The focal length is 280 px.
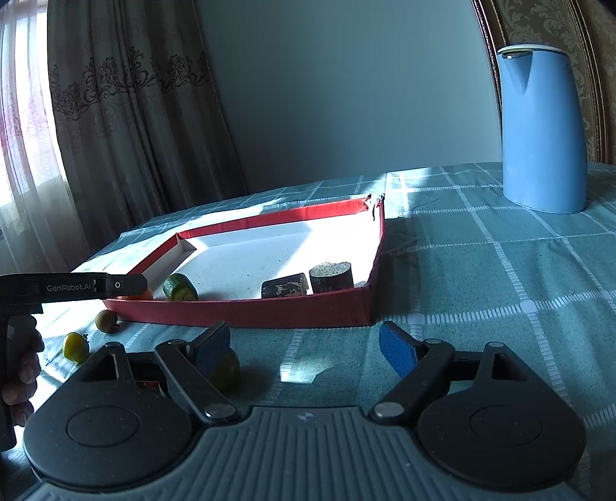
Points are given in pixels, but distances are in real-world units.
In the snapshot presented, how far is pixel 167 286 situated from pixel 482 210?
0.40 metres

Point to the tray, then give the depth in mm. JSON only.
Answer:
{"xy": [270, 308], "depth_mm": 216}

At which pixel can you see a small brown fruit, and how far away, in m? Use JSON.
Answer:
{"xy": [106, 320], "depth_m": 0.271}

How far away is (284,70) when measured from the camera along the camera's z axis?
1073 millimetres

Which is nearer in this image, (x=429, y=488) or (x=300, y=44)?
(x=429, y=488)

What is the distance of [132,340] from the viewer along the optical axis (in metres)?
0.26

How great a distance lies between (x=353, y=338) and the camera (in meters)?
0.20

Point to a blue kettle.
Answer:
(541, 129)

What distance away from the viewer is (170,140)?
3.460 ft

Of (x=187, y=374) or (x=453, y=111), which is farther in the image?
(x=453, y=111)

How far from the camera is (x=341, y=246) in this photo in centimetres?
32.1

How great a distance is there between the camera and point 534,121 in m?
0.25

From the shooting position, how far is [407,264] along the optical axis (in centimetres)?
26.0

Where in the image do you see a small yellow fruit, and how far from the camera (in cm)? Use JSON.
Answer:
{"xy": [76, 347], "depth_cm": 22.8}

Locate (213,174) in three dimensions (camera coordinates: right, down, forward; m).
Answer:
(-0.441, -0.399, 1.314)

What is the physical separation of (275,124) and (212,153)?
1.132 feet

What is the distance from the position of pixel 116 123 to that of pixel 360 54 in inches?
37.91

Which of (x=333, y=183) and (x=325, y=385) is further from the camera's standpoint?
(x=333, y=183)

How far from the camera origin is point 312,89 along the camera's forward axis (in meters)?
1.06

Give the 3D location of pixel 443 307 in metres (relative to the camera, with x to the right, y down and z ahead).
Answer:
(0.105, 0.039, 0.198)

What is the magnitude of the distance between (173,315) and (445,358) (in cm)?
24.6
